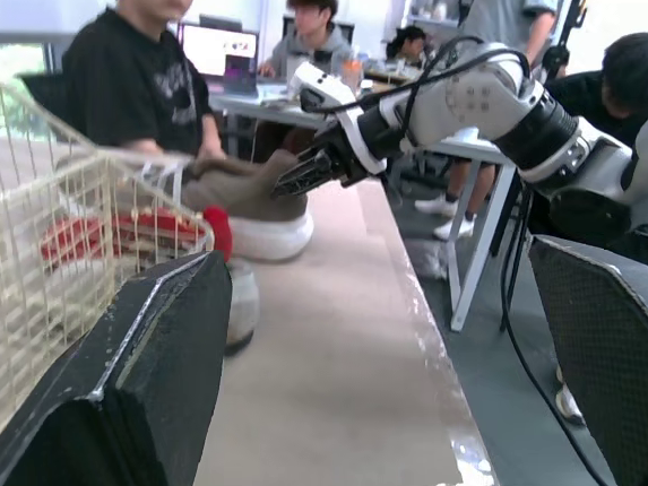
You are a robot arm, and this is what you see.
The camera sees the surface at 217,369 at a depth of 0.09 m.
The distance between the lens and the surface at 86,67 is 1.05 m.
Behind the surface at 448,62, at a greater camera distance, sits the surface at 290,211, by 0.08 m.
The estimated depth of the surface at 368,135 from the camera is 0.40 m.
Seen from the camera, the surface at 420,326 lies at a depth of 0.39 m.
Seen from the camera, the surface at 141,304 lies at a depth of 0.07 m.
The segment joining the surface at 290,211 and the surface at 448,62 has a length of 0.20 m.
